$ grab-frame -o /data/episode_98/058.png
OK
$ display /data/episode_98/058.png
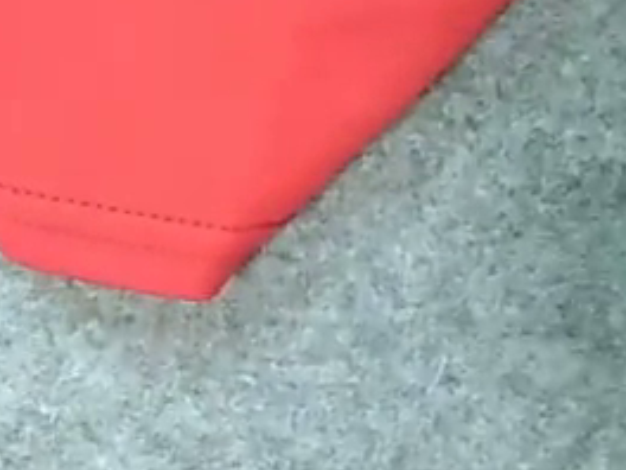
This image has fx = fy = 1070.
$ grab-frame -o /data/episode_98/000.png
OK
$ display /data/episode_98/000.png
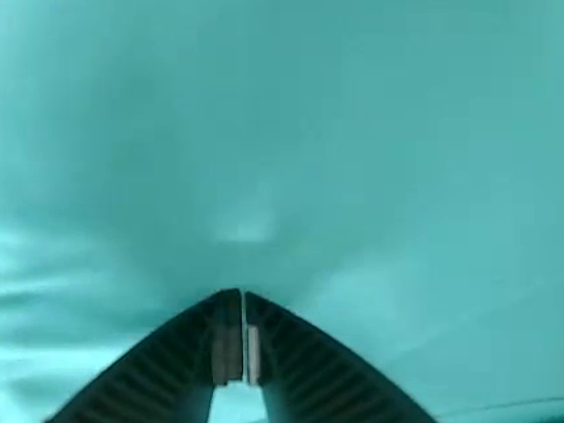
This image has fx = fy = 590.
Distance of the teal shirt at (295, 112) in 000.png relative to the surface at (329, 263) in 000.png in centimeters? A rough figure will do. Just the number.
3
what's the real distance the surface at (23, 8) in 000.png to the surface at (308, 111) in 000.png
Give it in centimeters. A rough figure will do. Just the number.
5
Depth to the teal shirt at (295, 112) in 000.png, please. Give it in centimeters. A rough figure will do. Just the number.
12
